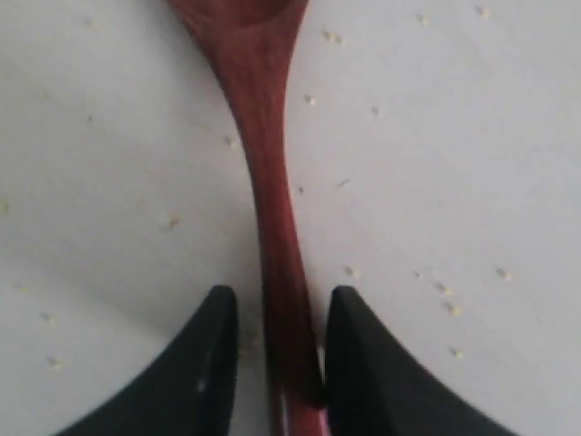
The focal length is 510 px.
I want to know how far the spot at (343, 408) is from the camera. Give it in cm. around 10.1 centimeters
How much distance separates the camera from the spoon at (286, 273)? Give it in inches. around 4.5 inches
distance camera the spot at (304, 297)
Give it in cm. around 11.6 centimeters
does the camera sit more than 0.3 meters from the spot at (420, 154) no
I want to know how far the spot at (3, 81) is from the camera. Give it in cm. around 11.8 centimeters
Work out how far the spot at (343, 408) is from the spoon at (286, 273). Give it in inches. around 1.1 inches
